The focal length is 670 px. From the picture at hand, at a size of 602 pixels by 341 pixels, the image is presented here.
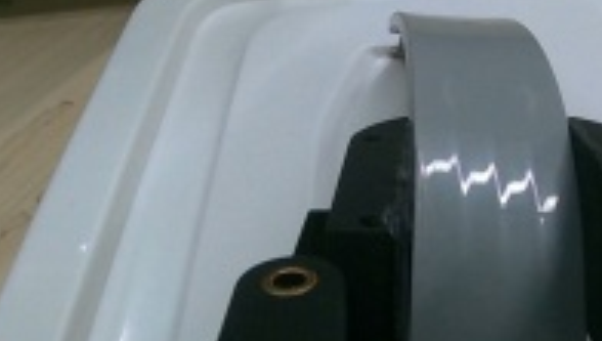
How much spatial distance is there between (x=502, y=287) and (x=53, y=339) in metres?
0.074

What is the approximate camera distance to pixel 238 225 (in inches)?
6.11

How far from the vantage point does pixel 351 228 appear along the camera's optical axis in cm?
7.2

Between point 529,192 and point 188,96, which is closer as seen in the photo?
point 529,192

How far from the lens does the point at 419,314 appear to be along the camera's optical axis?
77mm

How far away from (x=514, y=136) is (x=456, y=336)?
0.027 m

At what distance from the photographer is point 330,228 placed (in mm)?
73

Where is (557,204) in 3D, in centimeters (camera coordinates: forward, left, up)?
(8.1, -3.2, -0.4)

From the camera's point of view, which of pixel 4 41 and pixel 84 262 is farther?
pixel 4 41

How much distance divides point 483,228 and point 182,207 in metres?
0.093

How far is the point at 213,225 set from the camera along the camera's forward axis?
15.6 centimetres

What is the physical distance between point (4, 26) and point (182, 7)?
99mm

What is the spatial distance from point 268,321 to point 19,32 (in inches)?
8.89

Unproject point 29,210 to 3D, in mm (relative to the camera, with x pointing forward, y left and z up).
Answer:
(210, 76, -11)

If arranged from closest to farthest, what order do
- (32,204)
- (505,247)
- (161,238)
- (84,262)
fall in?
1. (505,247)
2. (84,262)
3. (161,238)
4. (32,204)

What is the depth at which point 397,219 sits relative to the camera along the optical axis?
0.251 ft

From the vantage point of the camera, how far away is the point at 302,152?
16.5 centimetres

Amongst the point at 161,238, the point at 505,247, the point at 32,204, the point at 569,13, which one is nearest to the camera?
the point at 505,247

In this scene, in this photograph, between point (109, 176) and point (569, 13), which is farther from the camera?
point (569, 13)

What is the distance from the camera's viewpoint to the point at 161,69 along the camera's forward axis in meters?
0.177

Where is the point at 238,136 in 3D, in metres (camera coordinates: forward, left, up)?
(0.170, 0.015, 0.009)

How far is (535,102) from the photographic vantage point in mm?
87

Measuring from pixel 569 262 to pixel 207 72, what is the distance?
0.125 meters
